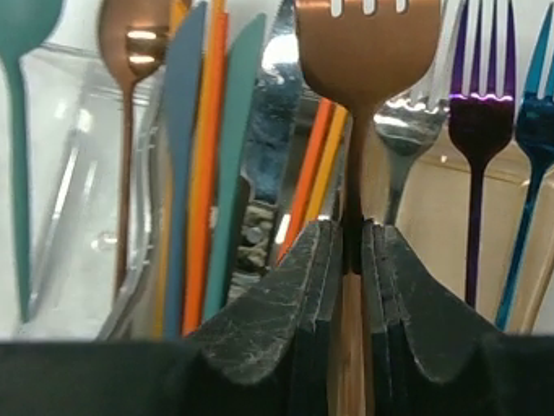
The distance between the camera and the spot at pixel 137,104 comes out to 0.264 m.
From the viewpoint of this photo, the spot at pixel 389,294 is 0.096 m away.
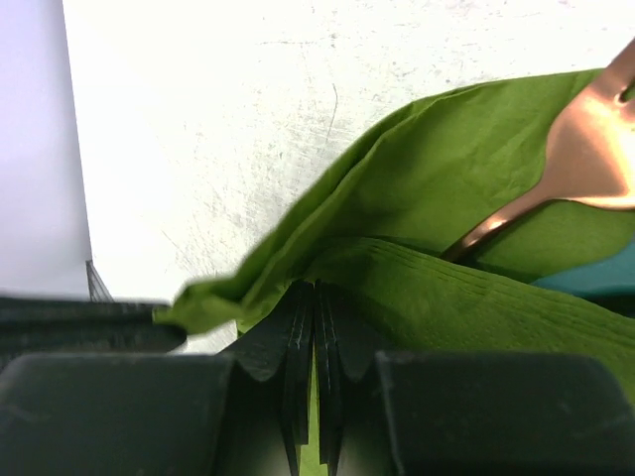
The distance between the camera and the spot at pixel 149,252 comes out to 0.359 m.
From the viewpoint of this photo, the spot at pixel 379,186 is 0.113 m away.
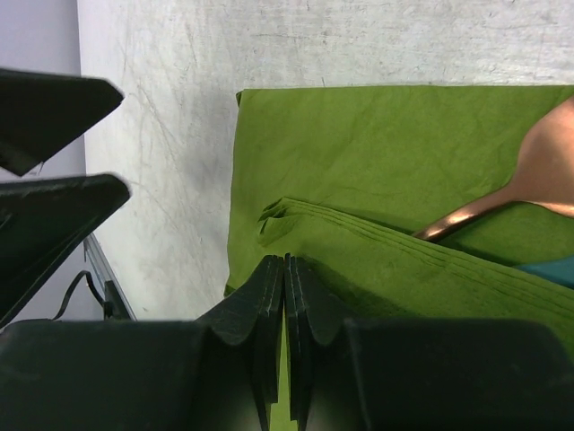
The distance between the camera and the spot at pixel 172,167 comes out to 0.278 m.
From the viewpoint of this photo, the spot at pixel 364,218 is 0.125 m away.
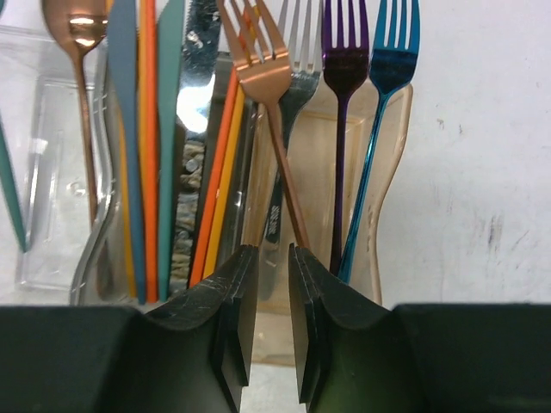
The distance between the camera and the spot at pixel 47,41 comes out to 0.232 m.
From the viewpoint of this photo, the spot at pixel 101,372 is 0.029 m away.
